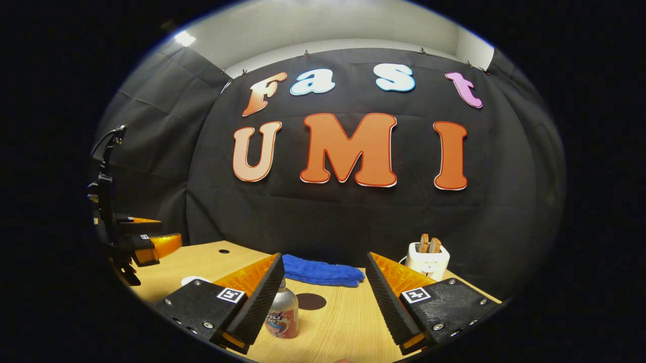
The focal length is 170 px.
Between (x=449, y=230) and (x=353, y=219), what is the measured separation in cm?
35.4

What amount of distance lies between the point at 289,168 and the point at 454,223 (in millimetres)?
644

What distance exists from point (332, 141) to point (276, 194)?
30.5cm

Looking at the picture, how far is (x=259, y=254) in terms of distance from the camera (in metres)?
0.602

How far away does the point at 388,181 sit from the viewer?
19.07 inches

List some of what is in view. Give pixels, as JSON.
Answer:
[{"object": "coaster", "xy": [310, 302]}, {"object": "bottle", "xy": [283, 314]}, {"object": "white lid", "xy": [187, 280]}]

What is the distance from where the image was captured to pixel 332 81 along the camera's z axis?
0.620 m

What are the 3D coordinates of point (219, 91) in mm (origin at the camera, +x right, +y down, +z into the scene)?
(-831, -856, 867)

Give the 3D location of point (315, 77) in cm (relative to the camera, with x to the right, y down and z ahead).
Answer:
(-4.6, -63.3, 66.2)

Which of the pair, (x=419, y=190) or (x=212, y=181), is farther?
(x=212, y=181)

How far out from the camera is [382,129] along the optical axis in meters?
0.505

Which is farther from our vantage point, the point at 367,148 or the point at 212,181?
the point at 212,181

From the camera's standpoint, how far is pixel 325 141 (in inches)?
21.90

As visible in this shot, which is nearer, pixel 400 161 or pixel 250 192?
pixel 400 161

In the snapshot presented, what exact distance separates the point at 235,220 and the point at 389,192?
65.1cm

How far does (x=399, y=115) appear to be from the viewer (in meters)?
0.496

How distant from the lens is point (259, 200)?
62.2 centimetres

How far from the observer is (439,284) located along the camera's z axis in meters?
0.061
